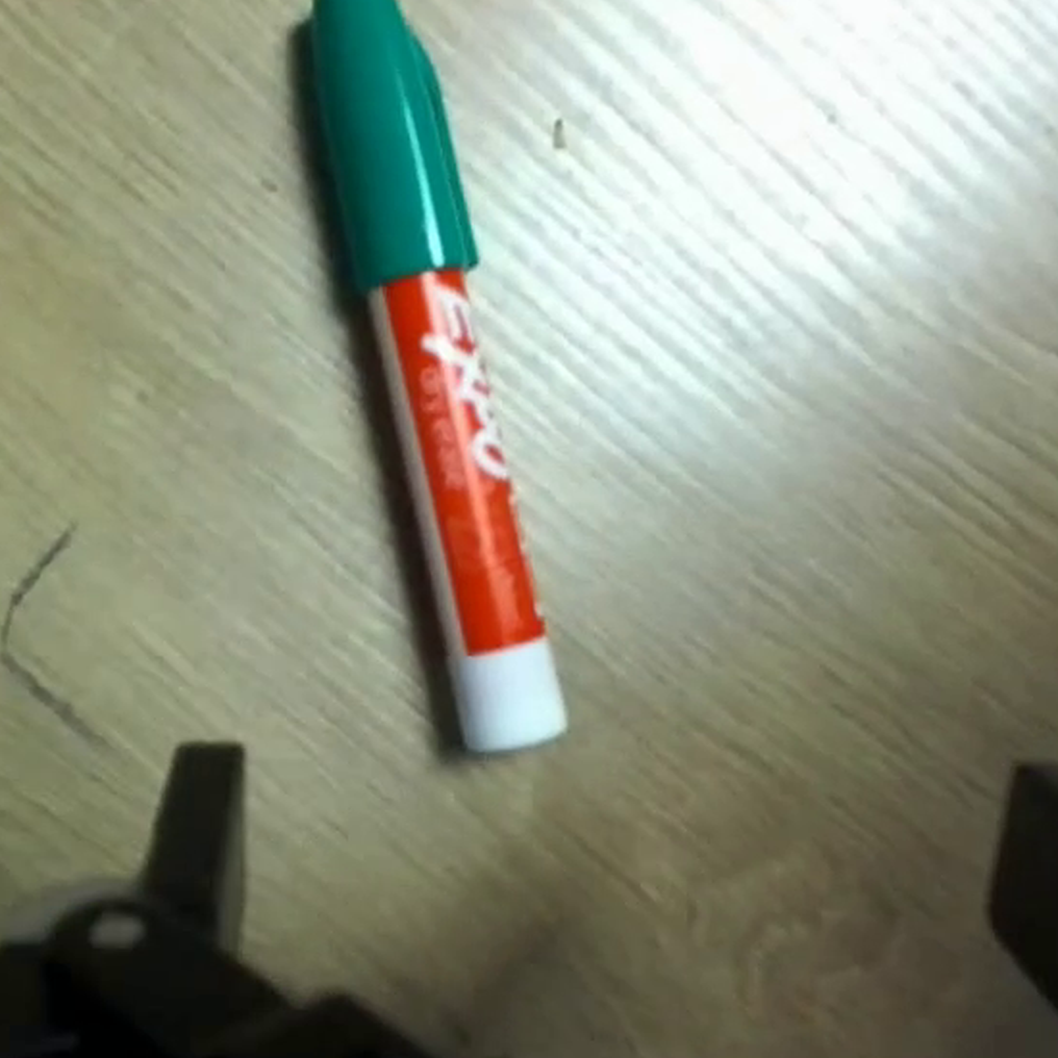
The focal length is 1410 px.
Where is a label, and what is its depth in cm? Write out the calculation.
Location: (424, 302)
Opposite edges: (417, 277), (500, 649)
Size in pixels = sqrt((500 - 417)^2 + (649 - 277)^2) = 381 px
True size: about 6.4 cm
Depth = focal length * true size / size in pixels = 1410 * 6.4 / 381 = 23.7 cm
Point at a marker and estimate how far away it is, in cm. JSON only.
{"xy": [381, 106], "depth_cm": 23.4}
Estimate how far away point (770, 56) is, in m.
0.254
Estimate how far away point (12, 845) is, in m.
0.254
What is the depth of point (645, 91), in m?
0.253
